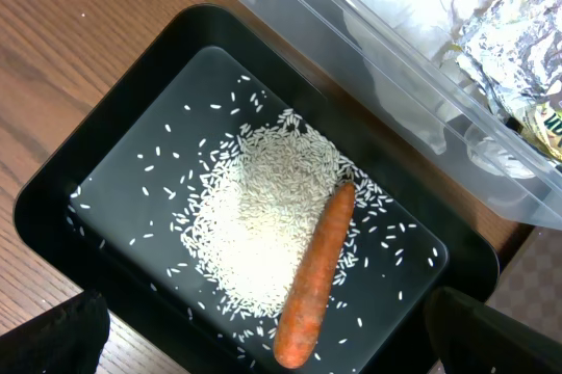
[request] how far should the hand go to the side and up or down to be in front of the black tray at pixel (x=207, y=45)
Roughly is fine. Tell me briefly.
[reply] 4 cm left and 6 cm up should do it.
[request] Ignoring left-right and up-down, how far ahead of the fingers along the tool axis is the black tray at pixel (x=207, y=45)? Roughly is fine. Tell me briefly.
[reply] Looks like 19 cm.
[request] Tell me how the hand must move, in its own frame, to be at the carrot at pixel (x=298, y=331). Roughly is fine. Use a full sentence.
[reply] It's 2 cm right, 11 cm down and 9 cm forward in the gripper's frame.
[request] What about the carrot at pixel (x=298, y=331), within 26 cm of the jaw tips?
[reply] yes
